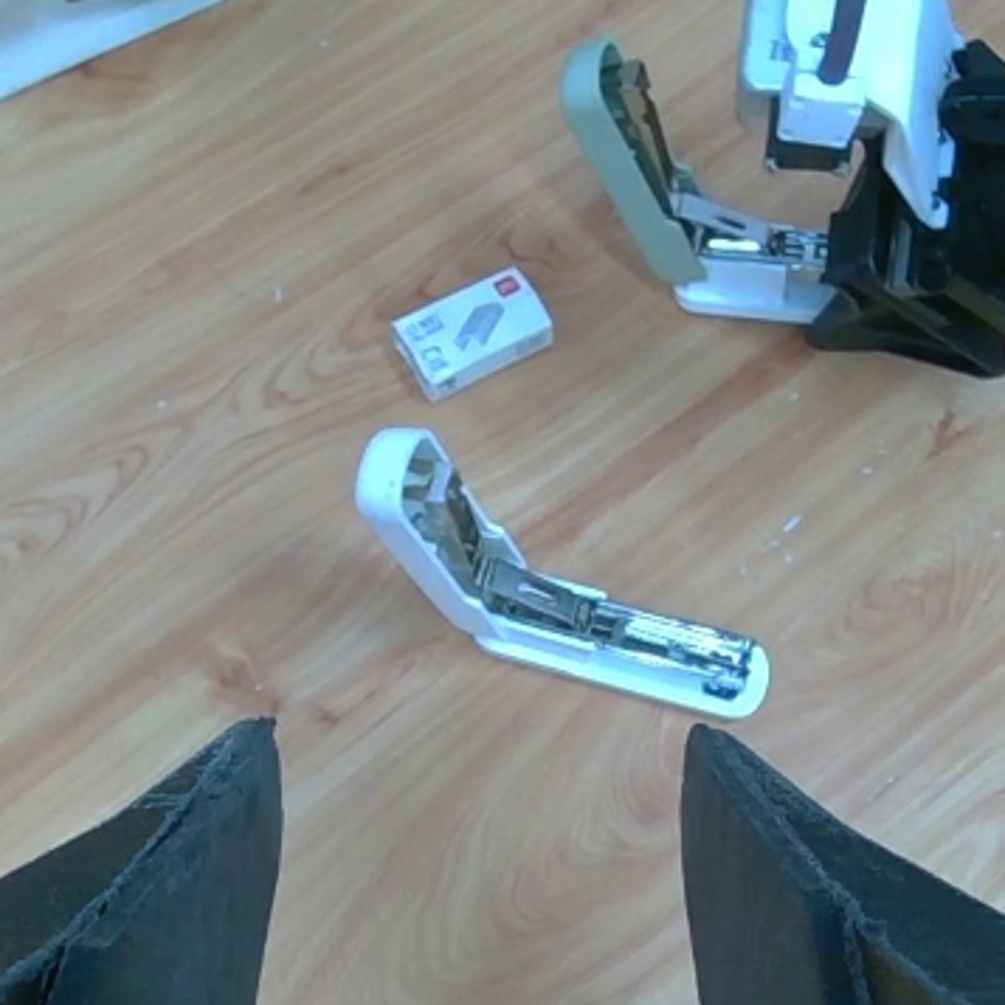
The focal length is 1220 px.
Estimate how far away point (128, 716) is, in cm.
42.8
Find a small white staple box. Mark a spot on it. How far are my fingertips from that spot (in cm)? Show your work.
Where the fingertips would meet: pixel (477, 748), depth ≈ 14.9 cm
Small white staple box: pixel (479, 327), depth ≈ 46.2 cm
Ahead = object depth - fingertip depth = 46.2 - 14.9 = 31.3 cm
Right of the fingertips ≈ -0.2 cm
Down from the fingertips ≈ -12.3 cm
Distance = √(ahead² + right² + down²) = √(31.3² + (-0.2)² + (-12.3)²) = 33.6 cm
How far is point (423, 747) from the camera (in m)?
0.427
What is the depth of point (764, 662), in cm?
43.0
